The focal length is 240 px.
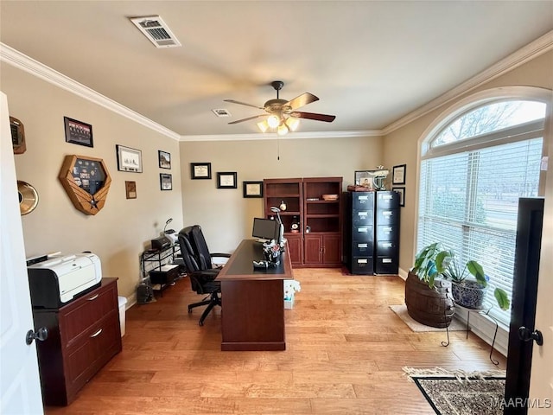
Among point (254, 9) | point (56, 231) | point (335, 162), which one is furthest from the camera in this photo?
point (335, 162)

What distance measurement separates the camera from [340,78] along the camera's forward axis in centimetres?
233

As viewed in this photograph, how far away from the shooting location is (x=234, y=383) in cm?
188

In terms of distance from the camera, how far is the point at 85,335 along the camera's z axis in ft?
6.01

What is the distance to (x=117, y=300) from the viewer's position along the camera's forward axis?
2.21 meters

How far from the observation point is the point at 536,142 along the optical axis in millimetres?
1921

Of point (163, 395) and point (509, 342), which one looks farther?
point (163, 395)

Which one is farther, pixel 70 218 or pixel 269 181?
pixel 269 181

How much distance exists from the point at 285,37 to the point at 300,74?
562mm

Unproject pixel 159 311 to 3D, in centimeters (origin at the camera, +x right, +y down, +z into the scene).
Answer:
(-147, 131, 300)

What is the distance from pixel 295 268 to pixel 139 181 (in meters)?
2.99

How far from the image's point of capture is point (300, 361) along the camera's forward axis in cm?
209

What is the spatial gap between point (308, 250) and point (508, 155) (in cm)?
311

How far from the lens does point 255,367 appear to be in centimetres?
203

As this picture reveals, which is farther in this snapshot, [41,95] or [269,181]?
[269,181]

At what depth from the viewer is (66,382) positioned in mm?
1691

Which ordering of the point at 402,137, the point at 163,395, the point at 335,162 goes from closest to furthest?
the point at 163,395, the point at 402,137, the point at 335,162

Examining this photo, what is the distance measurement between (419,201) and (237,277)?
2.92 meters

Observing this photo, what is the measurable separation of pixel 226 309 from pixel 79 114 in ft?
8.13

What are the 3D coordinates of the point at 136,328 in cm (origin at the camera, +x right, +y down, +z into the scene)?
(-153, 133, 262)

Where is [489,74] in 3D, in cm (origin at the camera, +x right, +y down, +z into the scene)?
(197, -122, 220)

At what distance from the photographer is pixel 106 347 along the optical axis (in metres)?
2.06

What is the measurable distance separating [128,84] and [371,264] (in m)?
4.28
